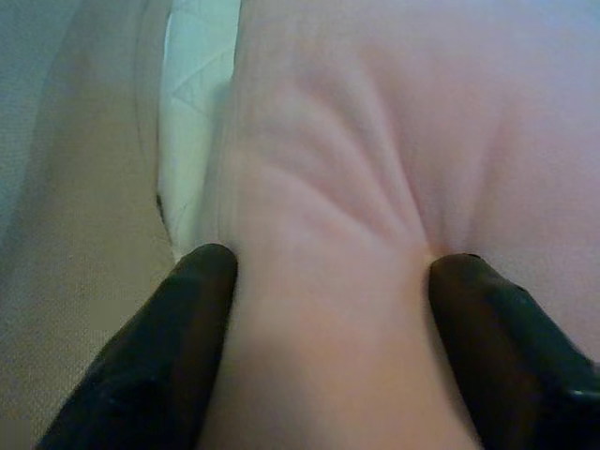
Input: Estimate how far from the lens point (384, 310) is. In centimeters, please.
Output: 9 centimeters.
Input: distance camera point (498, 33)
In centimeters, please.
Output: 11 centimeters.
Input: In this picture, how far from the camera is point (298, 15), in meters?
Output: 0.12 meters.
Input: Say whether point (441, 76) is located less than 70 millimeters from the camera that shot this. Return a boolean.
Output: False
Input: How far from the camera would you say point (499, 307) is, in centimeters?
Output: 7 centimeters.
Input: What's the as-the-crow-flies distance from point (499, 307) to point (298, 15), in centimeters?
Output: 11 centimeters.
